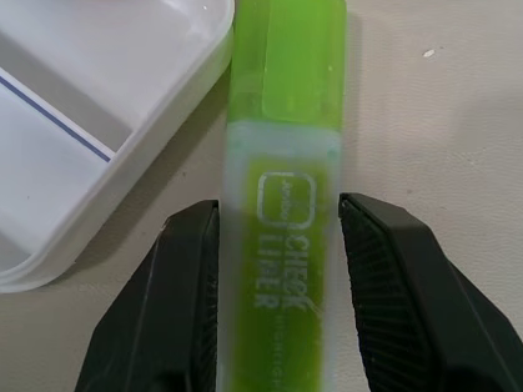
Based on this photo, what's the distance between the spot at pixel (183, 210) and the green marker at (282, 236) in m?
0.020
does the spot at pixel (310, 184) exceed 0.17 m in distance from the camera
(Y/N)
N.
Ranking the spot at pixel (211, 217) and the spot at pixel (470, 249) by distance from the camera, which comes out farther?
spot at pixel (470, 249)
